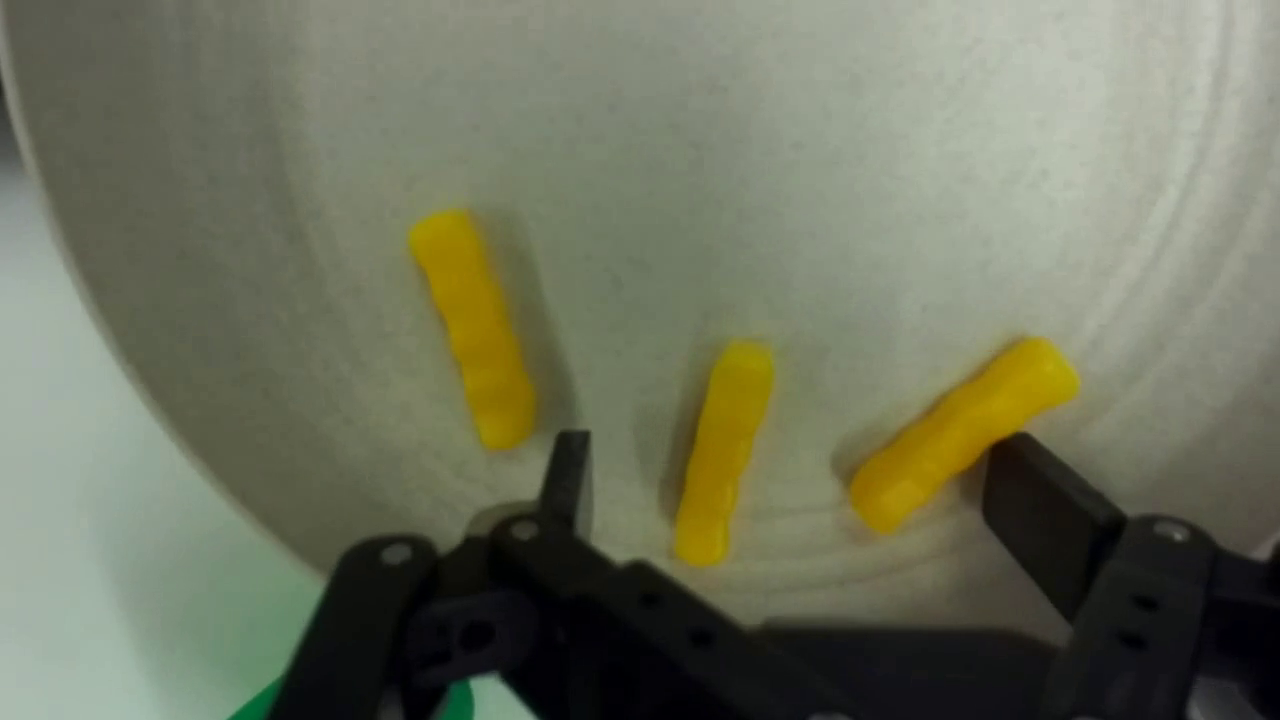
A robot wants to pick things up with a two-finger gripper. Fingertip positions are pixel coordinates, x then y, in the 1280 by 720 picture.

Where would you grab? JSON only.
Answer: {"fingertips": [[411, 347], [564, 308]]}

